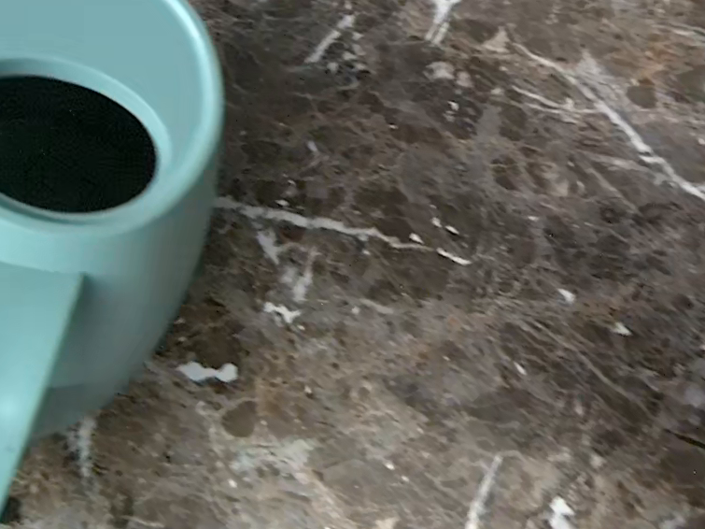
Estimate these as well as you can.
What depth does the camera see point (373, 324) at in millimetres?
318 mm

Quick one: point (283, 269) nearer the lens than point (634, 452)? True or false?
false

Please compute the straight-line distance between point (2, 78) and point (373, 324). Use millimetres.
200 mm

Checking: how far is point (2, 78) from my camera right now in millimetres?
154 mm

